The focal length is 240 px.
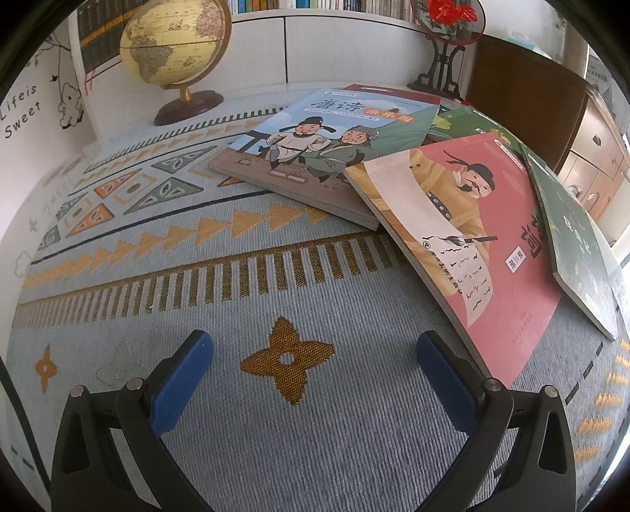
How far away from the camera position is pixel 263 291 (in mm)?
128

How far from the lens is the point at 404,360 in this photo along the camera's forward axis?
4.11 inches

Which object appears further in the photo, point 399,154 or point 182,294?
point 399,154

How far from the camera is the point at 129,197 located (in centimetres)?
18.6

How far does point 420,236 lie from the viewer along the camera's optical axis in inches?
4.95

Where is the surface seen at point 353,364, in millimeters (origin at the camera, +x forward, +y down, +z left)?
(105, 47, -19)

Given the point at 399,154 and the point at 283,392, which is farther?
the point at 399,154

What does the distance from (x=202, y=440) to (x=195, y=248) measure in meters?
0.12

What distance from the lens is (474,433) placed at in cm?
4.3

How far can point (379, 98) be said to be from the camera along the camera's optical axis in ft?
0.79

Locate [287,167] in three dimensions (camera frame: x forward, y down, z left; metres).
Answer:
(0.179, -0.075, 0.020)

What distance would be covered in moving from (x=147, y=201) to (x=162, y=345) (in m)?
0.14

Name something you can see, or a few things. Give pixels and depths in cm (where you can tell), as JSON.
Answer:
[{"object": "patterned blue-grey tablecloth", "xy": [276, 453], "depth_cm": 7.9}, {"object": "globe", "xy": [173, 51]}]

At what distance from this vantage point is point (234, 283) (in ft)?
0.43

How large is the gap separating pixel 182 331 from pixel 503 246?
0.20 metres

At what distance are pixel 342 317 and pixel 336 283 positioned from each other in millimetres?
20

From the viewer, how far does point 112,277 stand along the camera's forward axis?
0.430ft

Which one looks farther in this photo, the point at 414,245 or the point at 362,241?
the point at 362,241
